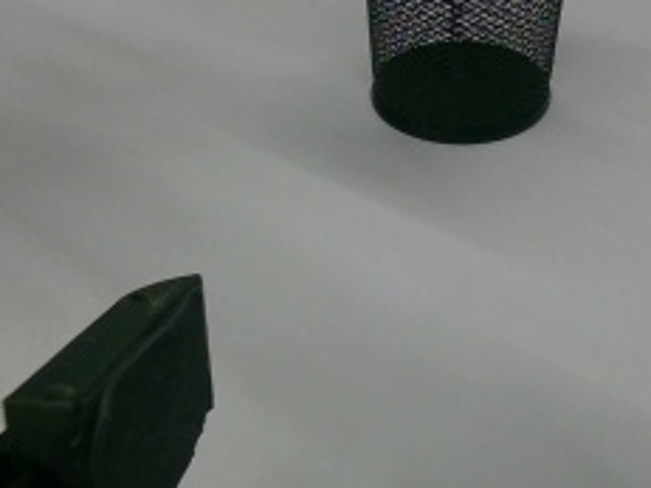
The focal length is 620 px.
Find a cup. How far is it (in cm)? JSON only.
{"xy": [466, 29], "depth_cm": 22.5}
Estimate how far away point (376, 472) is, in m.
0.16
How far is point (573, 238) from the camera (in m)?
0.22
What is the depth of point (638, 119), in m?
0.27
